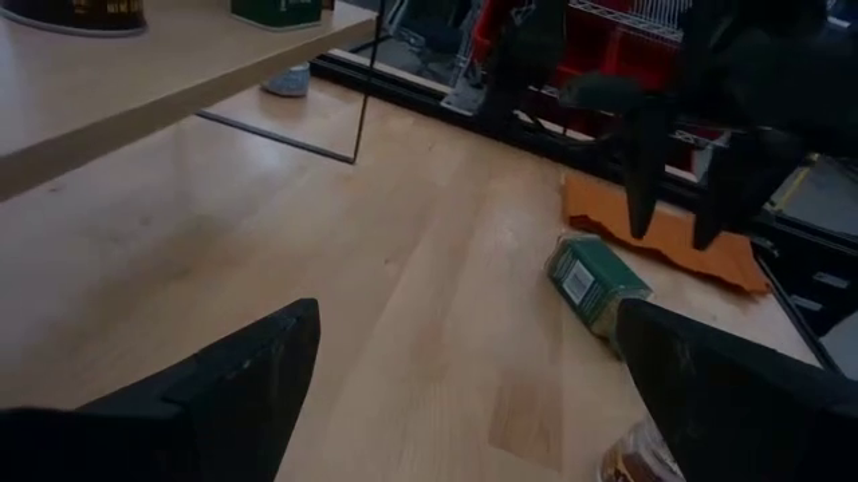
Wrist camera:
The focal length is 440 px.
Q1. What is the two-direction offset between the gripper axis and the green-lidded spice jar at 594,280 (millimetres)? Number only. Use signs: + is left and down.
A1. [-117, 86]

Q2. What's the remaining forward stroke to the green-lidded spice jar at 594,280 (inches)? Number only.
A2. 8.4

